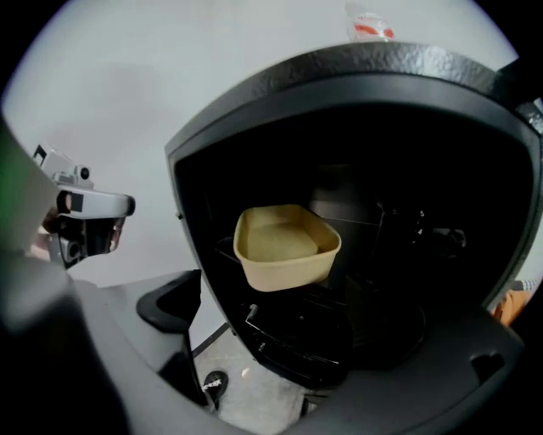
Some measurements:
- For this image, determine the depth of pixel [320, 262]. Use mm.
- Approximately 108 mm
- If you measured straight from pixel [325, 271] to pixel [238, 238] with a ruler, what would you get in mm?
- Approximately 102 mm
- Let me check the distance from pixel [170, 146] to pixel [174, 173]. Use mm.
- Approximately 38 mm
- Tell me how far into the scene pixel [174, 173] sits, measured from the camera. Use mm.
- Approximately 148 mm
- At what distance from the camera does pixel [169, 150] appear in mm?
- Approximately 141 mm
- Estimate the camera's range to pixel [170, 146]. Use mm.
- Approximately 134 mm
- distance camera pixel [298, 210]
Use mm.
- Approximately 239 mm
